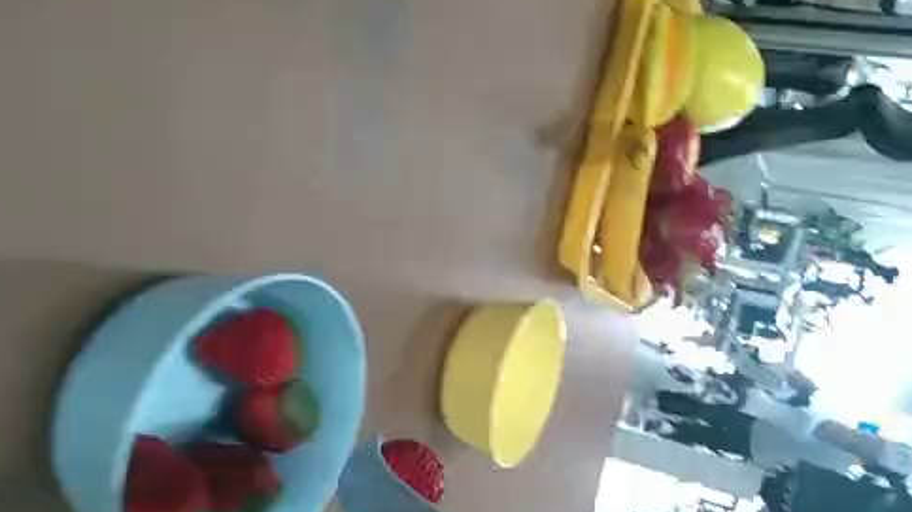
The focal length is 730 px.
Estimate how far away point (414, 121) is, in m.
0.385
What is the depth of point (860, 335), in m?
5.985
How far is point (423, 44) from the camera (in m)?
0.376
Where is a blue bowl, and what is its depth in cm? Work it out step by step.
Location: (202, 429)
Edge pixels: (47, 435), (359, 424)
Span in pixels = √((359 - 47)² + (435 - 424)²) = 312 px
True span ≈ 11.5 cm
Distance = focal length · true span / span in pixels = 730 · 11.5 / 312 = 26.9 cm
